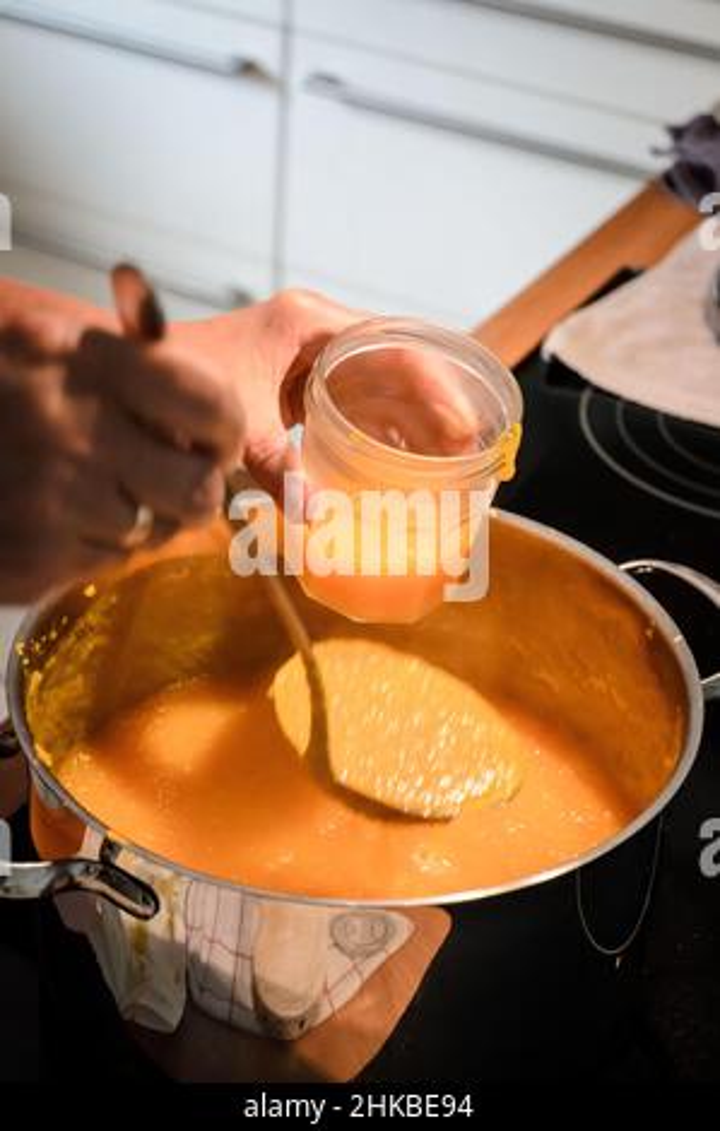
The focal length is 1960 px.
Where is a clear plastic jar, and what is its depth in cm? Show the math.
Location: (408, 453)
Edge pixels: (376, 619), (427, 323)
Size in the image = sqrt((427 - 376)^2 + (619 - 323)^2) = 300 px
Real size: about 12.1 cm
Depth = focal length * real size / size in the image = 1960 * 12.1 / 300 = 79.1 cm
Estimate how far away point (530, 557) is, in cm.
85.2
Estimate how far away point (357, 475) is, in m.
0.751
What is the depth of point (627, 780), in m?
0.879
